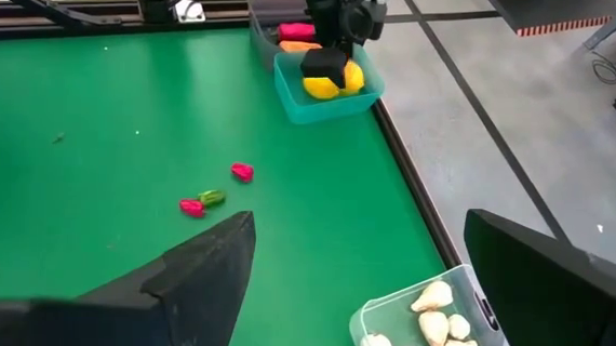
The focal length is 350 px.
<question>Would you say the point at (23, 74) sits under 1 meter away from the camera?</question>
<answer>yes</answer>
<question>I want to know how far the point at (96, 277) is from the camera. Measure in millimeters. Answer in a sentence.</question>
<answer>From the lens, the point at (96, 277) is about 475 millimeters away.</answer>
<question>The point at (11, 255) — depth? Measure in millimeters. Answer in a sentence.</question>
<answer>From where the picture was taken, the point at (11, 255) is about 468 millimeters away.</answer>
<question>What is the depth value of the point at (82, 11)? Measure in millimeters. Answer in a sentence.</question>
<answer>The point at (82, 11) lies at roughly 672 millimeters from the camera.</answer>
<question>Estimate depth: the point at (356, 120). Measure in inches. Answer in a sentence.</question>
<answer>In camera coordinates, the point at (356, 120) has a depth of 27.3 inches.</answer>
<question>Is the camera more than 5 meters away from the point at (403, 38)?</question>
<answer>no</answer>
